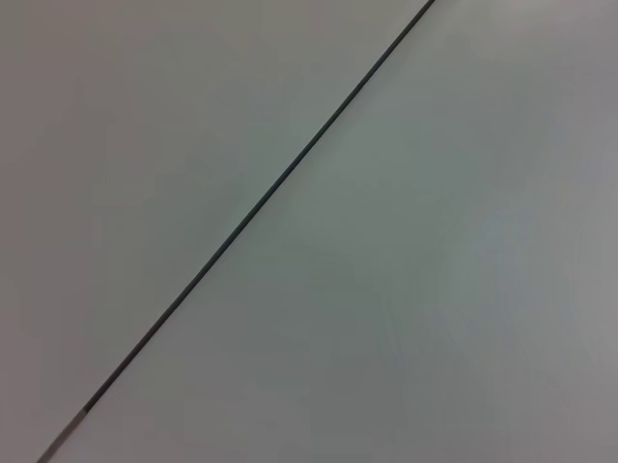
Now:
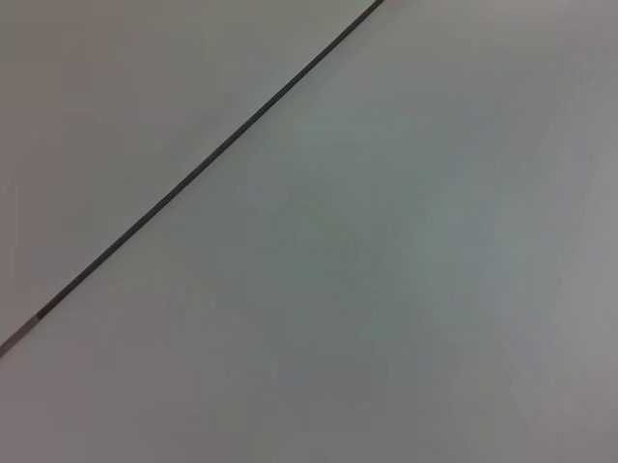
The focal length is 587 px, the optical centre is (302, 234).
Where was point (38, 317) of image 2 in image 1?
[85, 410]
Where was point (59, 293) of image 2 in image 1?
[102, 386]
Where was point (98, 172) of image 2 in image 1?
[128, 265]
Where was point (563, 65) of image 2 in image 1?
[560, 103]
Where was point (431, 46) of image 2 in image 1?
[429, 103]
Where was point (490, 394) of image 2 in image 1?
[530, 439]
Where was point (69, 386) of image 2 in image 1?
out of view
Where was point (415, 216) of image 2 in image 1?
[434, 269]
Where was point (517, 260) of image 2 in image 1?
[540, 301]
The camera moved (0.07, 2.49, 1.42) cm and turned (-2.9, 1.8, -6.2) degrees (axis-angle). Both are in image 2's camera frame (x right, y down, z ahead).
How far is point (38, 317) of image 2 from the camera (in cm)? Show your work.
In image 1: (85, 410)
Lens distortion: small
With the camera's turn undone = (85, 410) rotated by (2.9, -1.8, 6.2) degrees = (51, 355)
Disparity in y = 355 - 317 = 38 px
Pixels from centre = 355 - 234 = 121 px
Depth = (focal length · move down - pixels from centre · move ahead) / disparity = (587 · 2.49 - 121 · 1.42) / 38 = (1461.63 - 171.82) / 38 = 1289.81 / 38 = 33.9 cm
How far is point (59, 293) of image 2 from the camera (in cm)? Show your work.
In image 1: (102, 386)
Lens distortion: small
With the camera's turn undone = (102, 386) rotated by (2.9, -1.8, 6.2) degrees = (70, 333)
Disparity in y = 333 - 293 = 40 px
Pixels from centre = 333 - 234 = 99 px
Depth = (focal length · move down - pixels from centre · move ahead) / disparity = (587 · 2.49 - 99 · 1.42) / 40 = (1461.63 - 140.58) / 40 = 1321.05 / 40 = 33.0 cm
